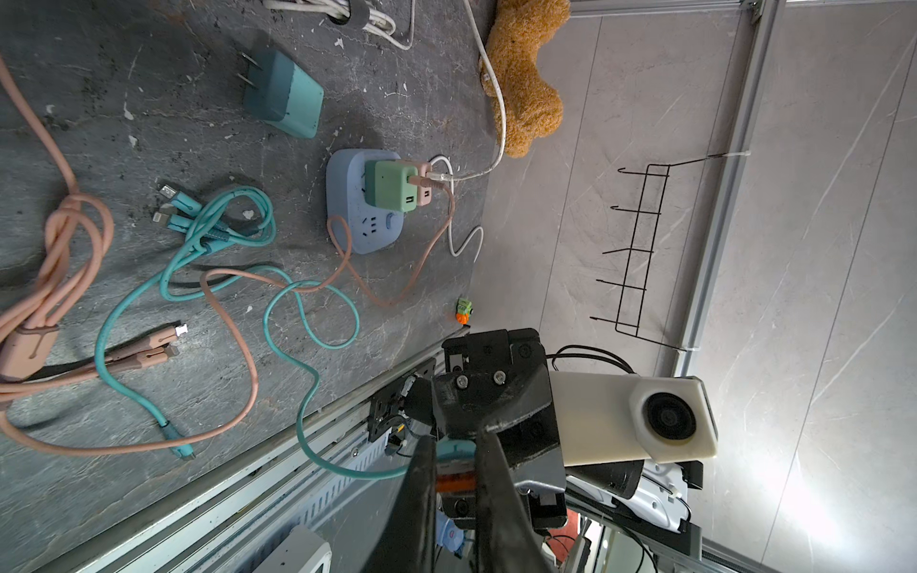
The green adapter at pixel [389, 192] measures 2.0 in across.
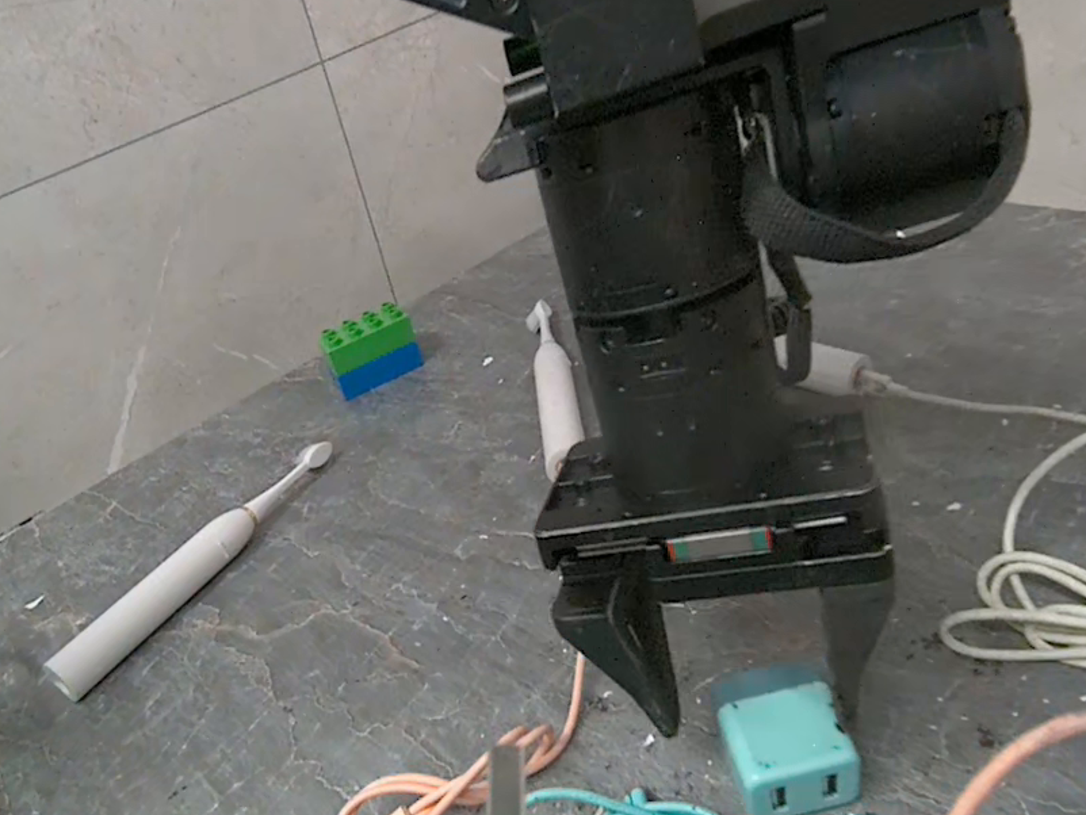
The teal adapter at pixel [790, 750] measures 1.6 in across.
